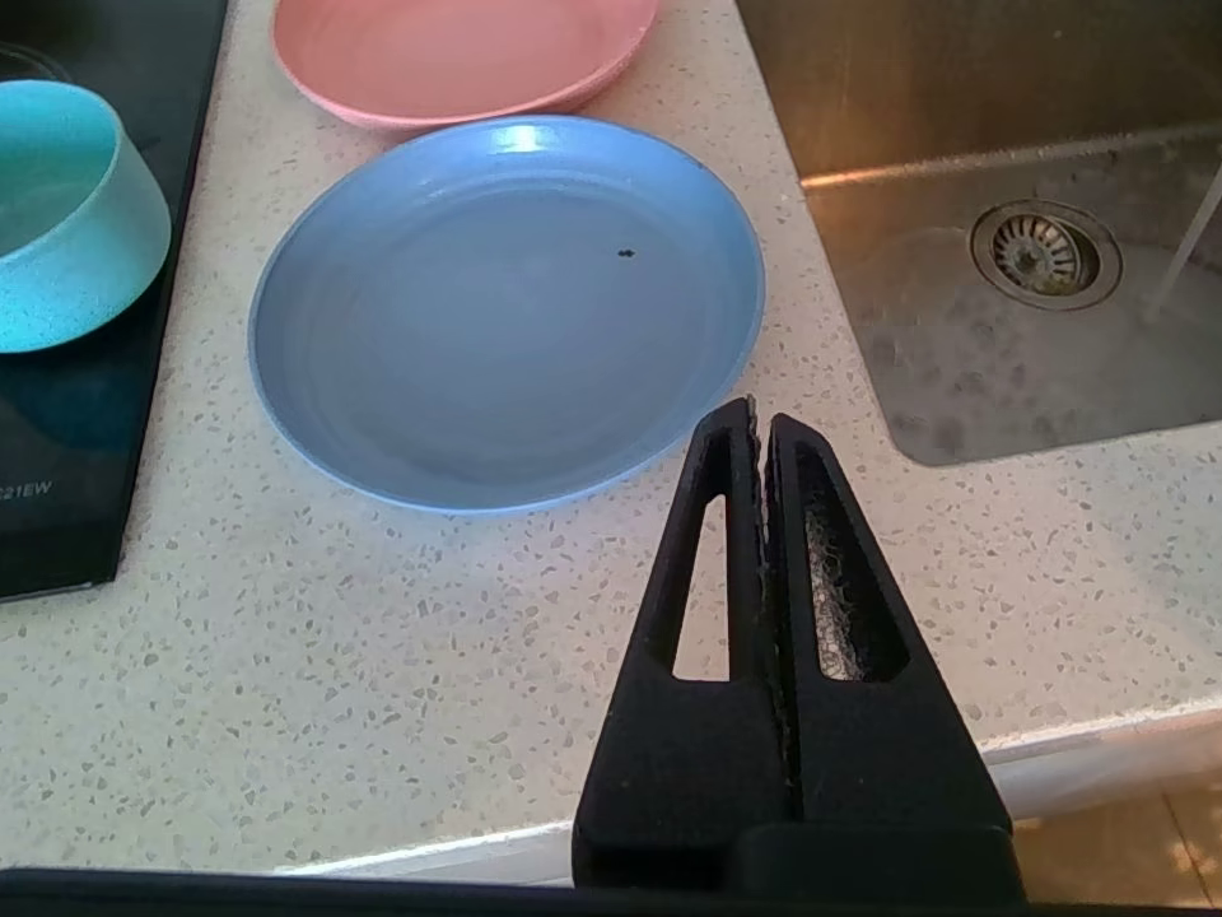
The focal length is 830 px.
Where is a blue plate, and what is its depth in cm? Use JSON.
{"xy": [508, 307], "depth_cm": 35.0}
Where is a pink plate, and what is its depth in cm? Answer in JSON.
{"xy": [411, 65], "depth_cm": 43.5}
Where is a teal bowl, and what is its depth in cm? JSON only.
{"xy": [10, 212], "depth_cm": 36.5}
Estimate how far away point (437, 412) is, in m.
0.324
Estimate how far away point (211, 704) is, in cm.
27.5
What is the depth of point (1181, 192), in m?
0.688
